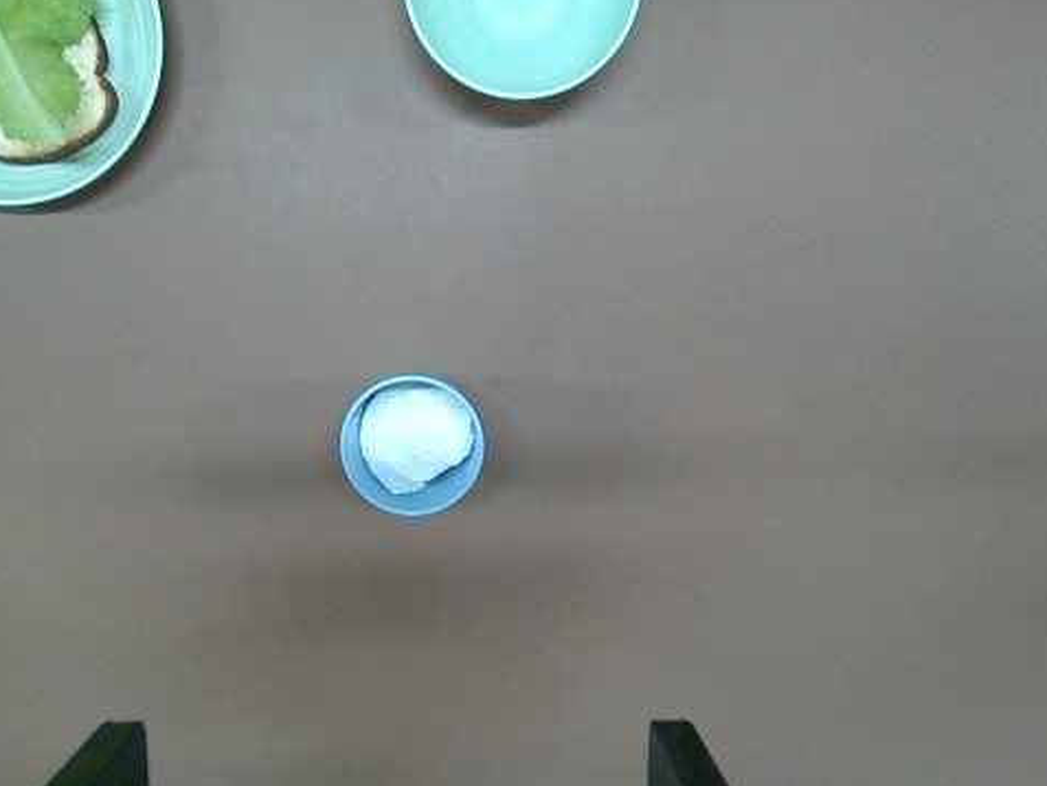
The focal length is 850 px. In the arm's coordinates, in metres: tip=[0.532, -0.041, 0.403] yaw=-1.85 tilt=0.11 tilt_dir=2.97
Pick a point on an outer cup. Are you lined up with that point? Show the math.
Outer cup: pixel (451, 486)
Where the gripper would land: (430, 405)
Error right in the image ~ 0.011 m
Error up in the image ~ -0.047 m
Image right, in the arm's axes = (cos(yaw), sin(yaw)) = (cos(-1.85), sin(-1.85)) = (-0.276, -0.961)
Image up, in the arm's axes = (-sin(yaw), cos(yaw)) = (0.961, -0.276)
Move = error right * image right + error up * image up = 0.011 * (-0.276, -0.961) + (-0.047) * (0.961, -0.276) = (-0.048, 0.002) m
New position = tip + move = (0.532, -0.041) + (-0.048, 0.002) = (0.484, -0.039) m
Distance to move = sqrt((-0.048)**2 + 0.002**2) = 0.048 m
Lined up (within 0.02 m)? 0.048 >= 0.02, so no
